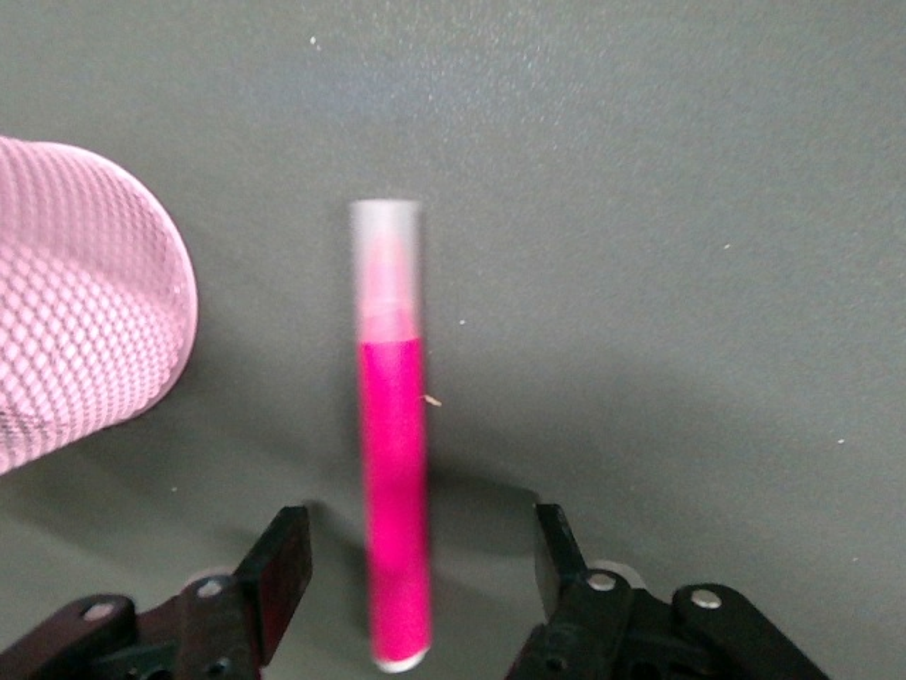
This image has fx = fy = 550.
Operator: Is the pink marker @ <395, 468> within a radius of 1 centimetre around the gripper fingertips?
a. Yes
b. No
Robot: b. No
